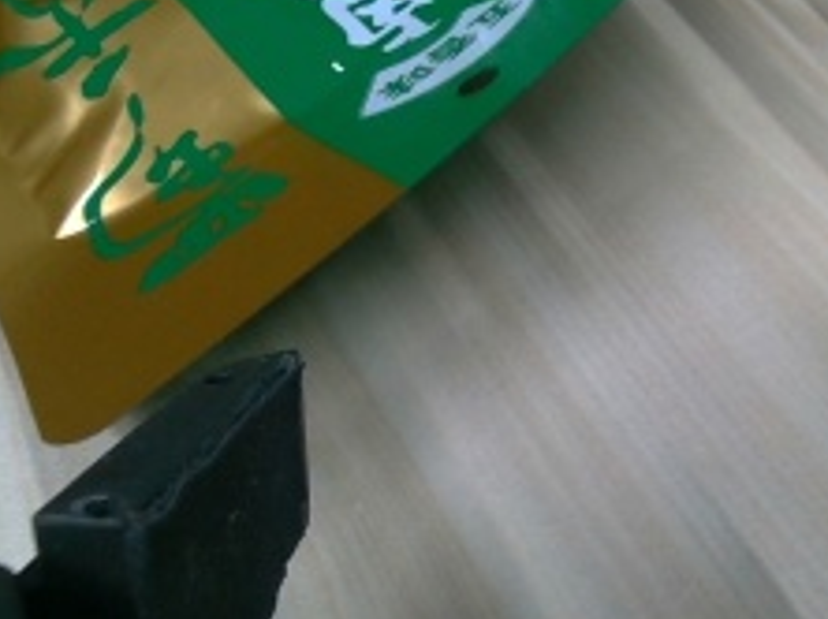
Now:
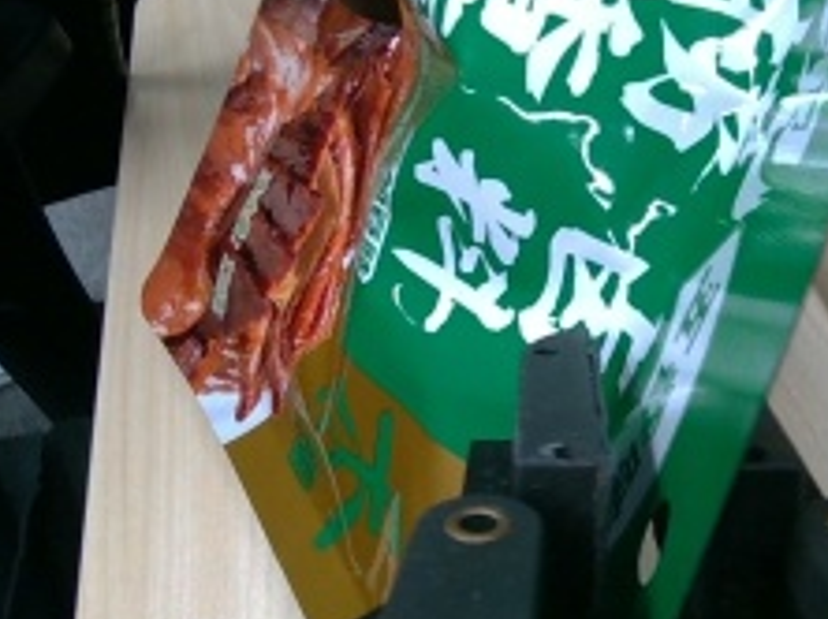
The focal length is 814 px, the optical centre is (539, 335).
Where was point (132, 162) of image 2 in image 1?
out of view
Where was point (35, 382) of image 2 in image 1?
out of view
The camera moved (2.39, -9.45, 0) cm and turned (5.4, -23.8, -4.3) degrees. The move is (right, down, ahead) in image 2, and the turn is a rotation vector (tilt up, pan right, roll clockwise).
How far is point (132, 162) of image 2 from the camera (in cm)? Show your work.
In image 1: out of view, so can't triangulate
Estimated depth ≈ 34.4 cm
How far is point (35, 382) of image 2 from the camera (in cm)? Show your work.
In image 1: out of view, so can't triangulate
Estimated depth ≈ 48.5 cm
